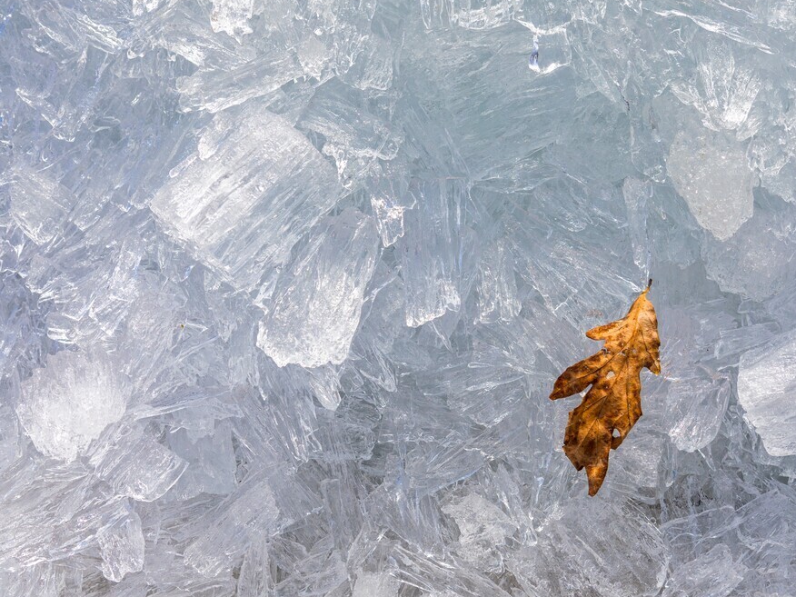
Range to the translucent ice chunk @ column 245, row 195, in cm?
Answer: Somewhere near 46.8 cm.
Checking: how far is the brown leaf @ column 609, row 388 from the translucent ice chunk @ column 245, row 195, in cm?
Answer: About 18.9 cm.
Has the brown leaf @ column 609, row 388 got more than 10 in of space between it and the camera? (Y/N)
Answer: Y
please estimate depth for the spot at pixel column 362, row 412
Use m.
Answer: It's roughly 0.532 m from the lens.
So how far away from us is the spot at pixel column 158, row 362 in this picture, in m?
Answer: Estimated at 0.505 m.
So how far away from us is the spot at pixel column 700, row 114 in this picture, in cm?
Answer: 47.6 cm from the camera.
